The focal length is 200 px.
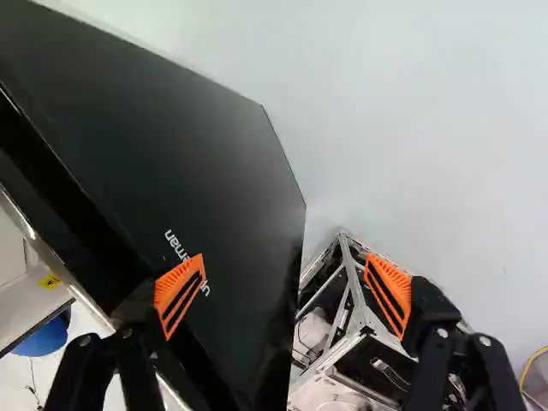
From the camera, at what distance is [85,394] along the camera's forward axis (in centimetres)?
8.2

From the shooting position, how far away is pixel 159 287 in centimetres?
13.4

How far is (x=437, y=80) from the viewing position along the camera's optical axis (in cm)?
69.5

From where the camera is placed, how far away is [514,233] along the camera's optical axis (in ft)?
2.757

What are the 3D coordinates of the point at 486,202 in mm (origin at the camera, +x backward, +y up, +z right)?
(-814, 51, 830)

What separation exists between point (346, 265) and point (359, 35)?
770mm

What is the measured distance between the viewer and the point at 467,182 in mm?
798

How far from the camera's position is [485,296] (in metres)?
0.968

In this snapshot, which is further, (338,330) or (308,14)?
(308,14)

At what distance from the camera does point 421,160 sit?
791 mm

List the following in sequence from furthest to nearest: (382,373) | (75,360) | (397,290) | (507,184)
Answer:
(507,184) → (382,373) → (397,290) → (75,360)

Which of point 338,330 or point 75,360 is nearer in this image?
point 75,360

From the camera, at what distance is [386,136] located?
2.554 ft

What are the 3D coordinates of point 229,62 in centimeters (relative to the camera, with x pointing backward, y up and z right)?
(-76.3, 57.4, -19.8)

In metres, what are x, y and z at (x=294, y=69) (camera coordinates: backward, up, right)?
(-0.742, 0.532, 0.046)

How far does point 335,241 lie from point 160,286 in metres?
0.843

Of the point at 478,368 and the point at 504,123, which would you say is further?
the point at 504,123

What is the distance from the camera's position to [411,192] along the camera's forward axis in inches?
32.99

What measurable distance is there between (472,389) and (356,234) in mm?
874

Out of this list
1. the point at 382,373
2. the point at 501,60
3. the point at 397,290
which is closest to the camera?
the point at 397,290

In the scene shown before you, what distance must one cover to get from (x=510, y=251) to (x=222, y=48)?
4.793ft

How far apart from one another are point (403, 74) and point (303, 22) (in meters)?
0.390

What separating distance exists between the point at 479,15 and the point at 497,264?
97.3cm
